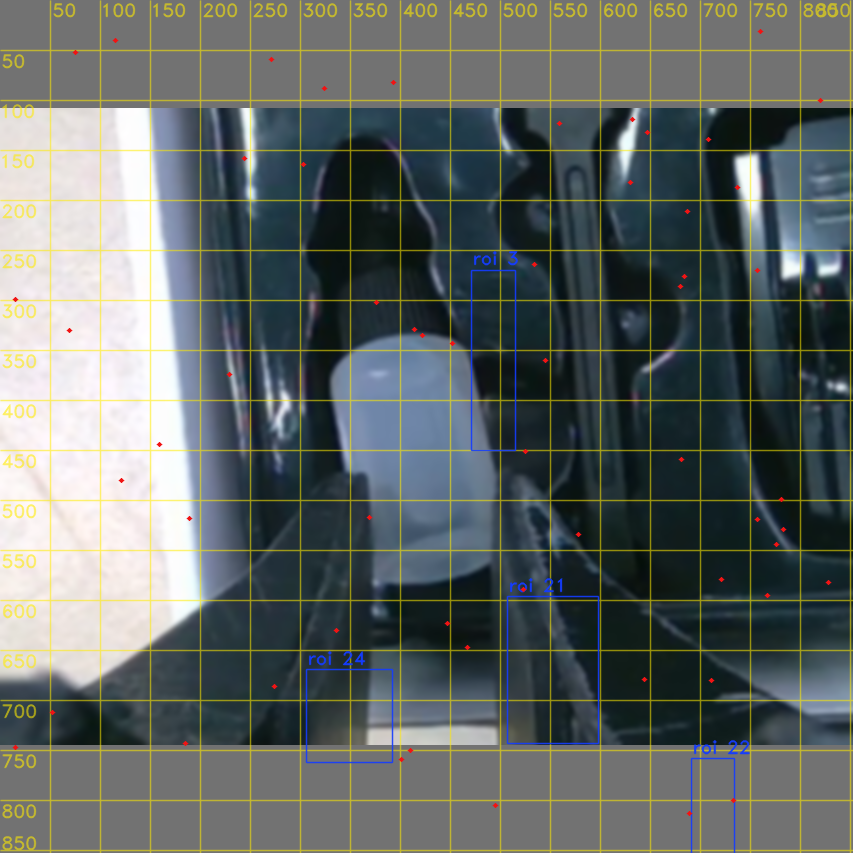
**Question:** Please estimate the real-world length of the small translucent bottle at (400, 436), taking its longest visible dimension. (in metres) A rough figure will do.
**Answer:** approximately 0.05 m

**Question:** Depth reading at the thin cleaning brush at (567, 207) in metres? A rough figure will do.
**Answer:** approximately 0.15 m

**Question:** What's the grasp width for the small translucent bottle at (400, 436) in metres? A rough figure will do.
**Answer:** approximately 0.02 m

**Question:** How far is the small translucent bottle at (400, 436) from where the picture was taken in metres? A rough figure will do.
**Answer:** approximately 0.16 m

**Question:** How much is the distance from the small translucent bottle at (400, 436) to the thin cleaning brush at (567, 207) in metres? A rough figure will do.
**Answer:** approximately 0.04 m

